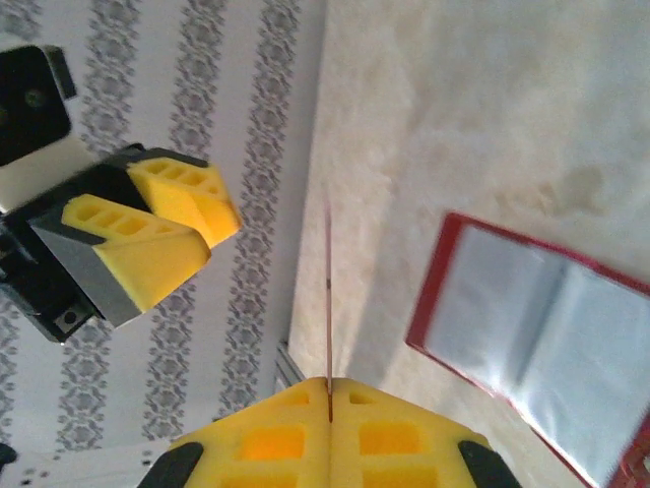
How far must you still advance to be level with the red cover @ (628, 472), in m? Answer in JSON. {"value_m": 0.049}
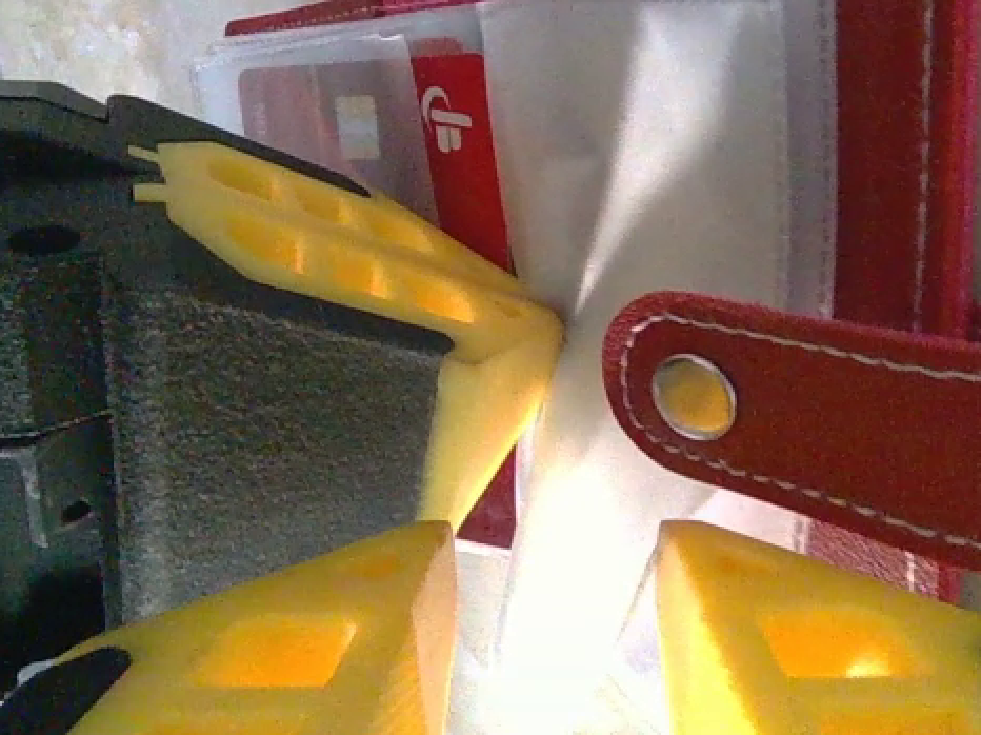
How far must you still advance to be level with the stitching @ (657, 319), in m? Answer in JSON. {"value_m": 0.010}
